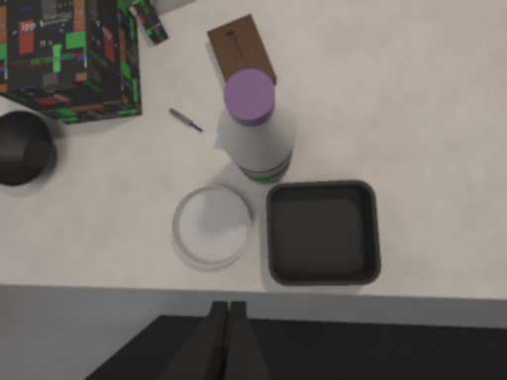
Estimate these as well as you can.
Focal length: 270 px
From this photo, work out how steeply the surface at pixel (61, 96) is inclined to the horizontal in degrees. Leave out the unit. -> 90
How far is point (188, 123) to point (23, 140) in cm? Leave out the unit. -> 23
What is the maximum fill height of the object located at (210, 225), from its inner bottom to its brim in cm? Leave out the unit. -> 2
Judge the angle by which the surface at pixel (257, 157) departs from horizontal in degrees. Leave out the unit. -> 65
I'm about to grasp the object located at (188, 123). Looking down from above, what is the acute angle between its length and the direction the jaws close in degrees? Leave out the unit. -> 34
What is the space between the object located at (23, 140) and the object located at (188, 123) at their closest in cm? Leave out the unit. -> 15
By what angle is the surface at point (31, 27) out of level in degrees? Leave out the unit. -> 0
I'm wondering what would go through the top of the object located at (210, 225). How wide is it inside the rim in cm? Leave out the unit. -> 9
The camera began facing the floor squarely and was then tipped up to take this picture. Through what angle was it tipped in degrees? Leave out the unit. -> 7
